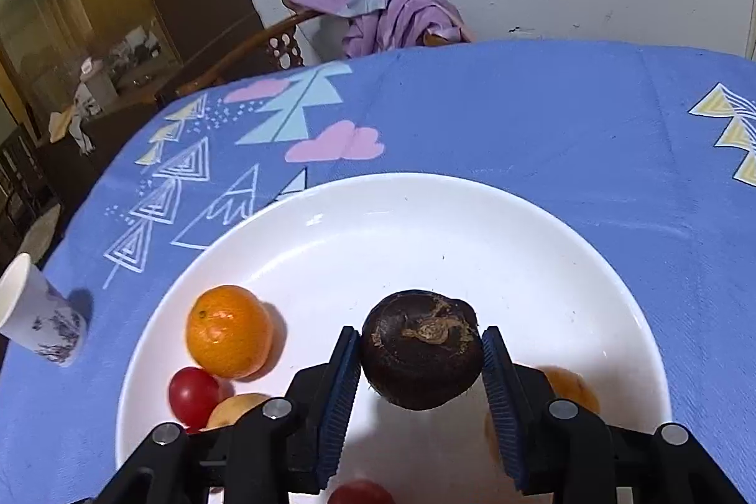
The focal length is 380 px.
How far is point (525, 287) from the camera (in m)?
0.174
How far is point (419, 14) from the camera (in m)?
0.692
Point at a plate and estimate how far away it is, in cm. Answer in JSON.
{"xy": [544, 239], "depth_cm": 17.1}
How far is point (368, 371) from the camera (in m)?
0.113
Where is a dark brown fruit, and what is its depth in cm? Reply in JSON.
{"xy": [420, 348], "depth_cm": 11.0}
